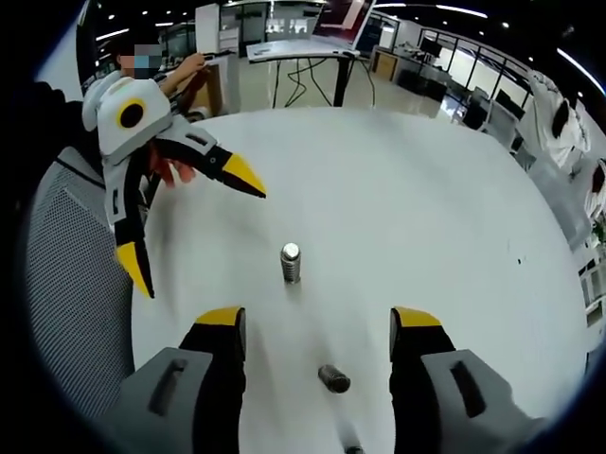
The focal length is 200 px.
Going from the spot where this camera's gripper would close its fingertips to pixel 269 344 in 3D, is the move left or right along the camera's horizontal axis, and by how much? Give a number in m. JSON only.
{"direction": "left", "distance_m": 0.041}

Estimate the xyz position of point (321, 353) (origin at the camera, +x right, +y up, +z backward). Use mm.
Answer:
(9, -114, -150)

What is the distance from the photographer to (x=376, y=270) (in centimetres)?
20.1

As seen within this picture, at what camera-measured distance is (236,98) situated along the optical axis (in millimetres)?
1895

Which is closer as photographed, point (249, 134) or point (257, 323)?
point (257, 323)

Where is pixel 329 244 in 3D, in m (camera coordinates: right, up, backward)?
(0.020, -0.023, -0.217)

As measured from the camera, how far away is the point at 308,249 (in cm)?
21.2

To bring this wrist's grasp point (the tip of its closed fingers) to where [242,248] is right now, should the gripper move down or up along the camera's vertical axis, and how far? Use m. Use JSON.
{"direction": "up", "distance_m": 0.035}

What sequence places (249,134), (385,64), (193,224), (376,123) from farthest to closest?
(385,64) → (376,123) → (249,134) → (193,224)

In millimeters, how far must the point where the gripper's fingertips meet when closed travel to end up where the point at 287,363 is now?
66

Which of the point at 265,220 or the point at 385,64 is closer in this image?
the point at 265,220

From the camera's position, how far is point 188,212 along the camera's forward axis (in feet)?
0.753

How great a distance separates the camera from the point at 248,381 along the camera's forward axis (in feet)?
0.418

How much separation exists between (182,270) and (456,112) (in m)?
5.397

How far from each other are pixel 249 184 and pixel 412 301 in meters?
0.201

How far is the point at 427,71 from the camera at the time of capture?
2958 mm

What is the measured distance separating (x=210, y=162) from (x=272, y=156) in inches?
5.98

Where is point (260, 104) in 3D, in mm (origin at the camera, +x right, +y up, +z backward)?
(-613, 1463, -2102)

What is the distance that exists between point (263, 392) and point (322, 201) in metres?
0.224

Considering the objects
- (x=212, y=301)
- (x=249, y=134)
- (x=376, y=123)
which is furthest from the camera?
(x=376, y=123)

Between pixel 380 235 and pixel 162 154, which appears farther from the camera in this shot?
pixel 380 235

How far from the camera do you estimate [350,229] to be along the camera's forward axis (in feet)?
0.758

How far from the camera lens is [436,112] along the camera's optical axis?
9.463 ft

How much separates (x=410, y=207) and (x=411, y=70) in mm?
4894

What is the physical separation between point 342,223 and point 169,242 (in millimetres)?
213

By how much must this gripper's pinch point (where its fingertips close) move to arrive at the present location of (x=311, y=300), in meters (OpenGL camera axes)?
(-0.004, -0.011, -0.054)

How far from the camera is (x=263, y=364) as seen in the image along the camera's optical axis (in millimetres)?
139
